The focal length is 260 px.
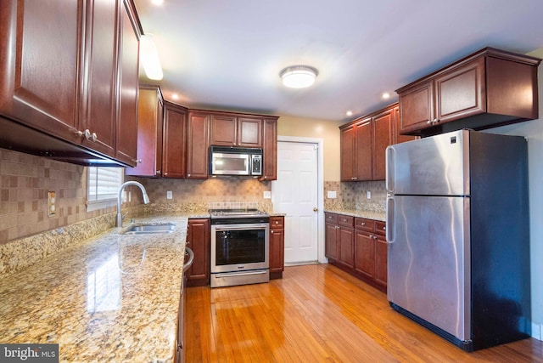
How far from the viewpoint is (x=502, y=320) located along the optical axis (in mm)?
2094

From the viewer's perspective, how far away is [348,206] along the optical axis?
449cm

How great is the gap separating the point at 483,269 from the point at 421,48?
1875 mm

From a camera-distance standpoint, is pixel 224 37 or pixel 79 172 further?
pixel 224 37

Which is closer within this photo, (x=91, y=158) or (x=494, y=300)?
(x=91, y=158)

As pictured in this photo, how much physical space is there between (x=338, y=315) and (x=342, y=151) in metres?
2.67

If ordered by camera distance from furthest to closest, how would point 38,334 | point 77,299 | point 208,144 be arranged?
point 208,144 → point 77,299 → point 38,334

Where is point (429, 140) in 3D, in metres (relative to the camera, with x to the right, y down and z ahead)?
(1.41, -0.36, 2.28)

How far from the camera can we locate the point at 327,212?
13.9ft

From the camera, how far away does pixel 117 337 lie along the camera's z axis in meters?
0.60

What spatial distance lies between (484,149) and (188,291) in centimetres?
331

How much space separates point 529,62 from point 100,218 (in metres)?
3.75

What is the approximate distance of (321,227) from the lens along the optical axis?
14.2 feet

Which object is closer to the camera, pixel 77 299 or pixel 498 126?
pixel 77 299

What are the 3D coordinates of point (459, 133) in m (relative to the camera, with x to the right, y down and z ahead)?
(1.50, -0.38, 2.04)

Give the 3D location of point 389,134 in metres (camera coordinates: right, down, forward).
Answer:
(1.54, -0.61, 3.35)

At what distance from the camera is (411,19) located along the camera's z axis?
72.0 inches

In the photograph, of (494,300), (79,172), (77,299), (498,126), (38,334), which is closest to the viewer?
(38,334)

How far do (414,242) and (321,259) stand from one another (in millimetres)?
2110

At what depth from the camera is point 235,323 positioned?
236 centimetres

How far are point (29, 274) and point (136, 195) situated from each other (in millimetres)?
2337

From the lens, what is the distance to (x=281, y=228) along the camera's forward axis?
3.56 meters

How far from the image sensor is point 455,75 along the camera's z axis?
2.25m
